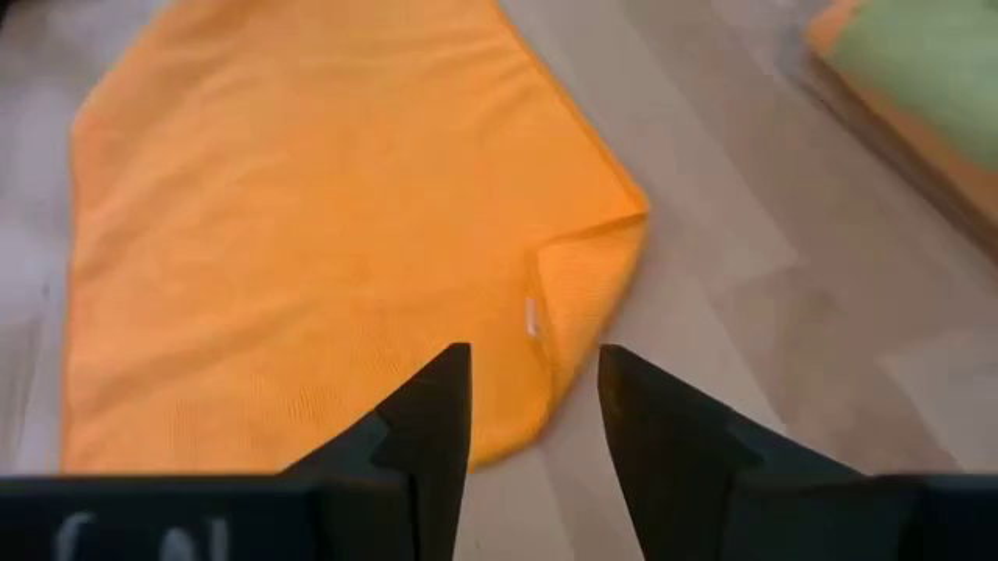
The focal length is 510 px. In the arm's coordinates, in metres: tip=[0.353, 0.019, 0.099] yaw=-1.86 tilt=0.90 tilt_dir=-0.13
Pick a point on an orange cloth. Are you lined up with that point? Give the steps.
Orange cloth: pixel (972, 178)
Where the gripper would land if lowered straight down: (576, 462)
Offset right in the image ≈ 0.171 m
Offset up in the image ≈ 0.104 m
Image right, in the arm's axes = (cos(yaw), sin(yaw)) = (cos(-1.86), sin(-1.86)) = (-0.285, -0.958)
Image up, in the arm's axes = (-sin(yaw), cos(yaw)) = (0.958, -0.285)
Move = offset right * image right + offset up * image up = 0.171 * (-0.285, -0.958) + 0.104 * (0.958, -0.285) = (0.051, -0.193) m
New position = tip + move = (0.353, 0.019) + (0.051, -0.193) = (0.404, -0.174) m
Length of the move = sqrt(0.051^2 + (-0.193)^2) = 0.200 m
Lined up (within 0.02 m)? 0.200 >= 0.02, so no
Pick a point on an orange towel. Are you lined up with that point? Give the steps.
Orange towel: pixel (359, 201)
Where the gripper would land if lowered straight down: (576, 462)
Offset right in the image ≈ -0.111 m
Offset up in the image ≈ 0.140 m
Image right, in the arm's axes = (cos(yaw), sin(yaw)) = (cos(-1.86), sin(-1.86)) = (-0.285, -0.958)
Image up, in the arm's axes = (-sin(yaw), cos(yaw)) = (0.958, -0.285)
Move = offset right * image right + offset up * image up = -0.111 * (-0.285, -0.958) + 0.140 * (0.958, -0.285) = (0.166, 0.066) m
New position = tip + move = (0.353, 0.019) + (0.166, 0.066) = (0.519, 0.085) m
Length of the move = sqrt(0.166^2 + 0.066^2) = 0.179 m
Lined up (within 0.02 m)? 0.179 >= 0.02, so no
